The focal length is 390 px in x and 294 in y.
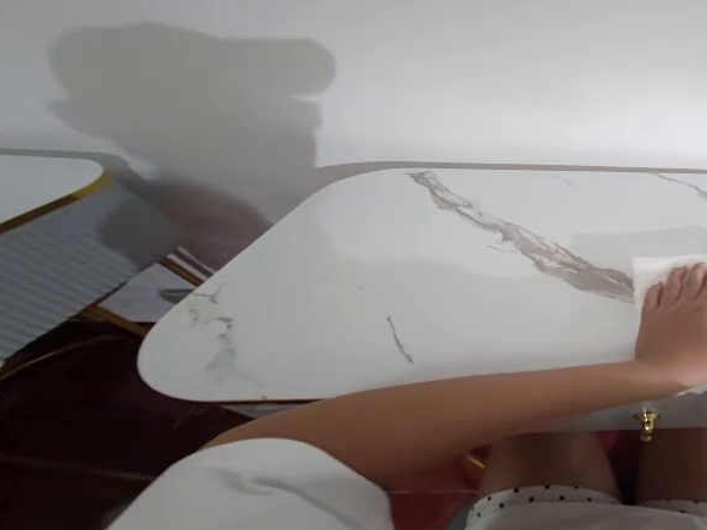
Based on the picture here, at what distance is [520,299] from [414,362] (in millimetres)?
104

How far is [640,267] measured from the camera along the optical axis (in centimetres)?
31.2

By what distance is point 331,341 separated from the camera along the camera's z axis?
1.371 feet

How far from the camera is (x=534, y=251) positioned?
1.380 ft

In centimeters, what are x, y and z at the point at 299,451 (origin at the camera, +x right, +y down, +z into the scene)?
(-2.0, 11.5, 25.0)

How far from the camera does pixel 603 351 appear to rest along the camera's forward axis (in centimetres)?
29.2

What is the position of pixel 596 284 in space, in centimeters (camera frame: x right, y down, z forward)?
(19.6, 3.4, 35.0)

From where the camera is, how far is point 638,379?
212 mm

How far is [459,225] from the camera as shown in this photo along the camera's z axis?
50.2cm

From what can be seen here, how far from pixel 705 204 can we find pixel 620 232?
5.63 inches

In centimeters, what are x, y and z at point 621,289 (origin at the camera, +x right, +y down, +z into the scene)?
(21.5, 4.0, 33.3)

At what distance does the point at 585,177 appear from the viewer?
50.6 cm

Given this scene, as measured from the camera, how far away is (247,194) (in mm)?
984

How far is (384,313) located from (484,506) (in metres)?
0.331

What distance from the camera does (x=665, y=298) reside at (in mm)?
272
